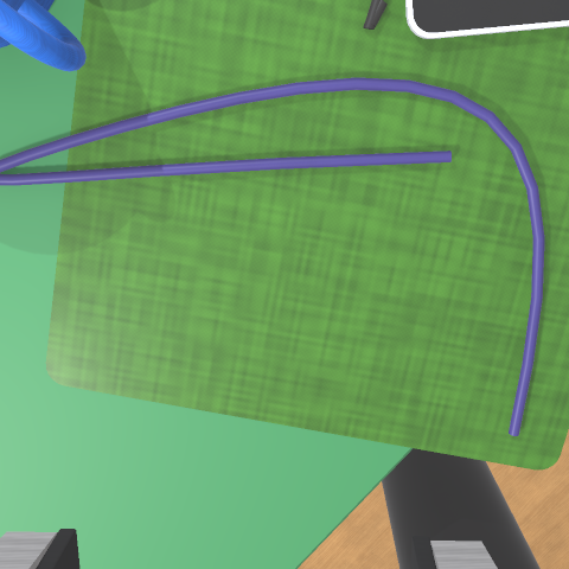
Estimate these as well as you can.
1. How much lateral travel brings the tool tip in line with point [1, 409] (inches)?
left: 6.0
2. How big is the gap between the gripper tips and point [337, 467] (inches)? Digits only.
10.7
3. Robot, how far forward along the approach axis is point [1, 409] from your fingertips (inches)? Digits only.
9.2
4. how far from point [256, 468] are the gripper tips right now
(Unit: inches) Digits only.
10.7
